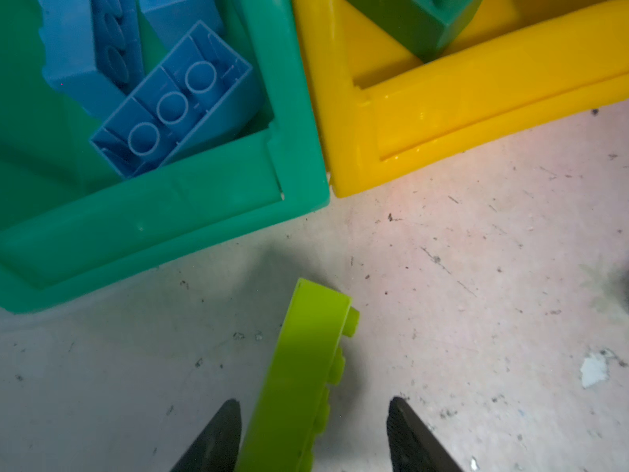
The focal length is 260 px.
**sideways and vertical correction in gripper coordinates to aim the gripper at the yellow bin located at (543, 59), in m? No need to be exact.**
0.07m right, 0.10m up

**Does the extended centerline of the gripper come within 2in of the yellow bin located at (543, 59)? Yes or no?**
no

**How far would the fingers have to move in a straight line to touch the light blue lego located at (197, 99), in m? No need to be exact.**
0.12m

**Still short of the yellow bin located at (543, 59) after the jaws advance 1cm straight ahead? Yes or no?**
yes

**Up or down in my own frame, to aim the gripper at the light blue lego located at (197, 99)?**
up

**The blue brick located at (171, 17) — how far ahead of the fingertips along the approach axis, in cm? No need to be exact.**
9cm

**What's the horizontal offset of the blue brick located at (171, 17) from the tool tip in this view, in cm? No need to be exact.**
6cm left

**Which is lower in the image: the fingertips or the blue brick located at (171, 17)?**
the fingertips

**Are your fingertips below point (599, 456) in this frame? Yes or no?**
no

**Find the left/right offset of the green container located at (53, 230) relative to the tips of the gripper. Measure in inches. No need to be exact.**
3in left

